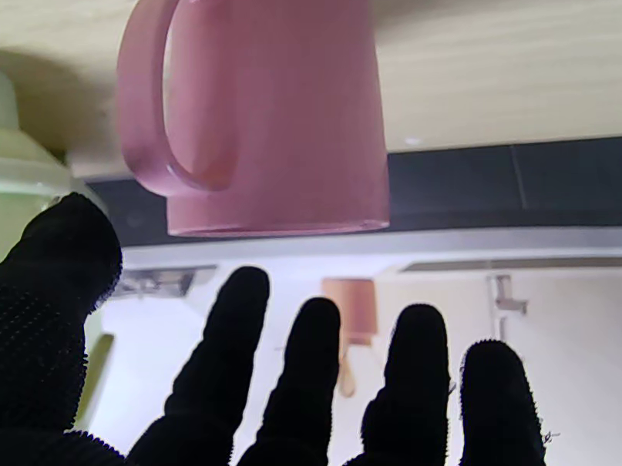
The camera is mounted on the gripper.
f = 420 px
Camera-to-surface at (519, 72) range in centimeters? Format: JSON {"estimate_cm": 26.7}
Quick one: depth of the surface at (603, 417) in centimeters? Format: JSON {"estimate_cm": 49.4}
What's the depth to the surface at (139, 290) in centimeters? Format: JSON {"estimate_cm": 59.5}
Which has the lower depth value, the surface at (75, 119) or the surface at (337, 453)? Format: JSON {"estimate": "surface at (75, 119)"}
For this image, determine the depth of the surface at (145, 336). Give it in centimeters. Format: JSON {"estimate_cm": 59.2}
